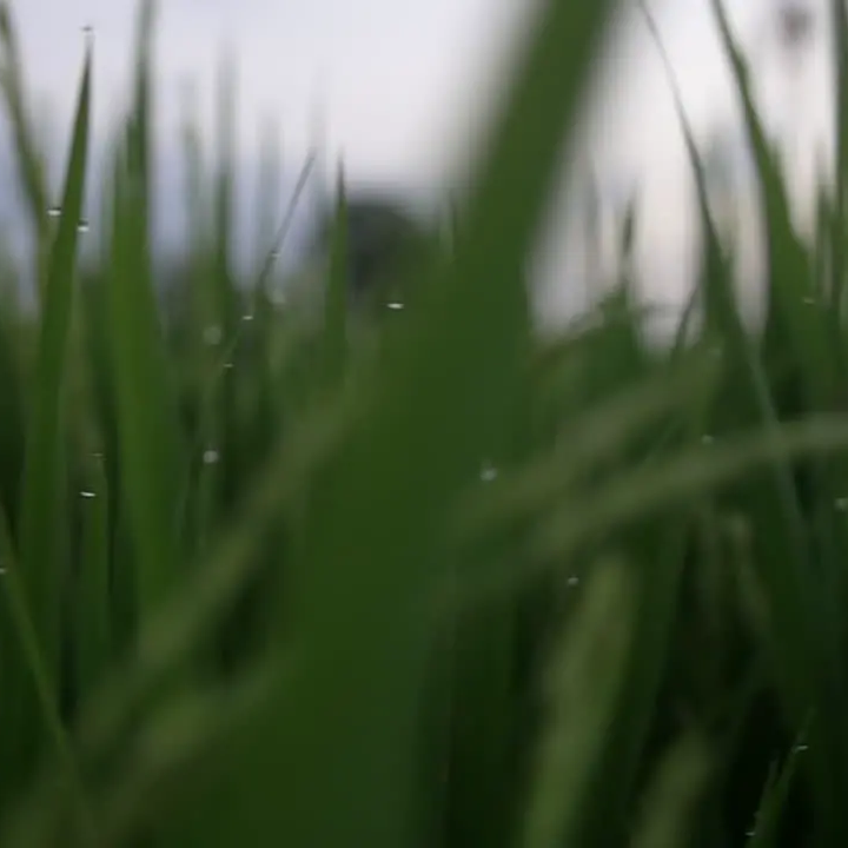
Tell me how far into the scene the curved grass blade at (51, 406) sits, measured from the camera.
63.5 cm
